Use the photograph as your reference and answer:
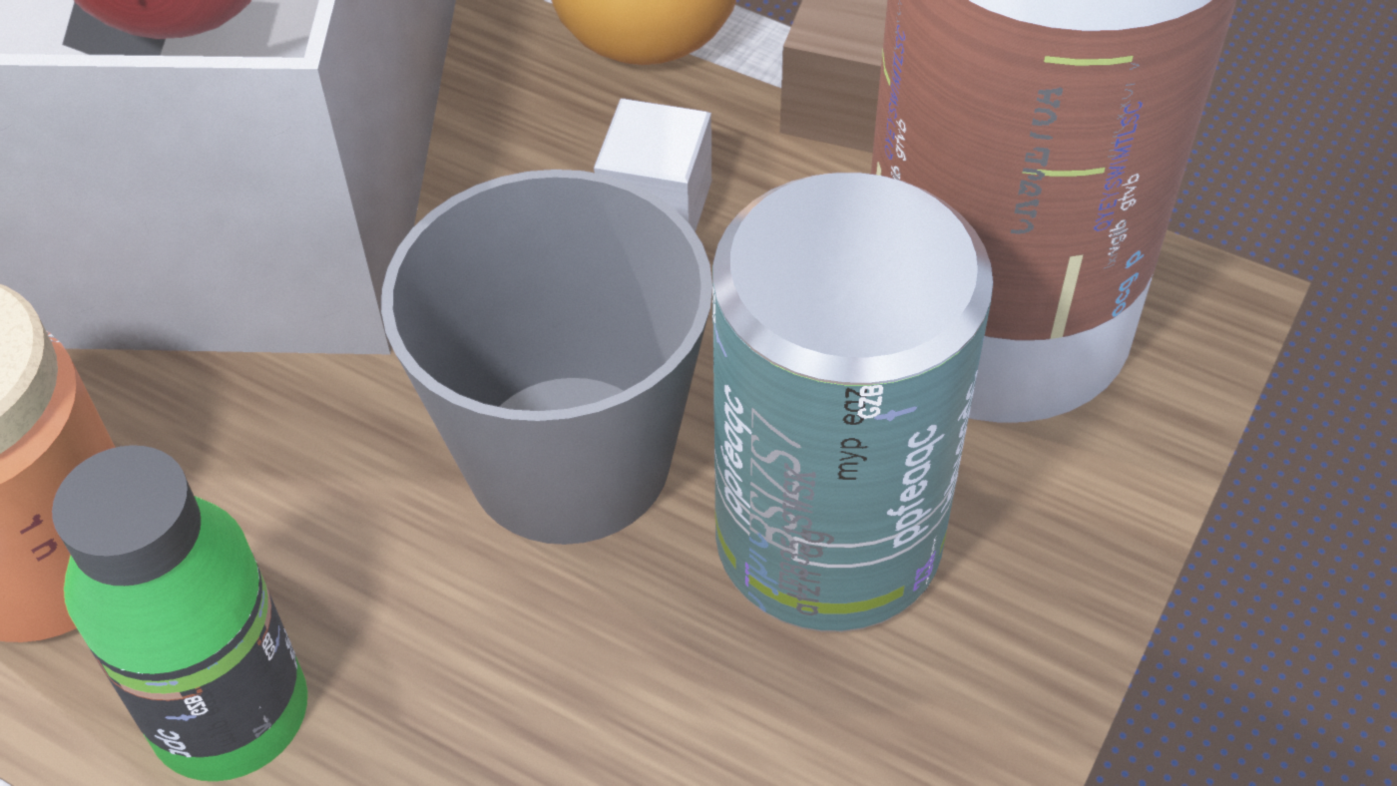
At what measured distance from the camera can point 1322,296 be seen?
1690 millimetres

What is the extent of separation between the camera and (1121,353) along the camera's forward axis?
51.5cm

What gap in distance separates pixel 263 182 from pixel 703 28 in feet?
0.595

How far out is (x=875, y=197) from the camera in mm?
407

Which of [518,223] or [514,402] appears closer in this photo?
[518,223]

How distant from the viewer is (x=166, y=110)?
0.454m

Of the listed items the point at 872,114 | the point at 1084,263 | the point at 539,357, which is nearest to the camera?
the point at 1084,263

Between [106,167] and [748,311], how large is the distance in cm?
20.3

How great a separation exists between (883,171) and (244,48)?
27.2 centimetres

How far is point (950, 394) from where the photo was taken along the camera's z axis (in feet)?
1.300

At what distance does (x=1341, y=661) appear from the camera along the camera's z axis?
56.77 inches

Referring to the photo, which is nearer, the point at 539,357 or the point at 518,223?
the point at 518,223

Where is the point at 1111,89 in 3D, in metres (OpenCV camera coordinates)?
(0.100, -0.074, 0.408)

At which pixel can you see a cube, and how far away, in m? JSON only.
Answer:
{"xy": [833, 72], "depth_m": 0.565}

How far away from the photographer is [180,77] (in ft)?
1.459

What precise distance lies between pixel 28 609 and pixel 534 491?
0.141m

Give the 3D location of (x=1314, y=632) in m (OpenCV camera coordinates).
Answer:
(0.535, 0.208, 1.459)

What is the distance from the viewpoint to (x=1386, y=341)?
1654 millimetres

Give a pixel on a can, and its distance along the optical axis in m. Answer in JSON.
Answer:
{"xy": [842, 394], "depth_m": 0.382}
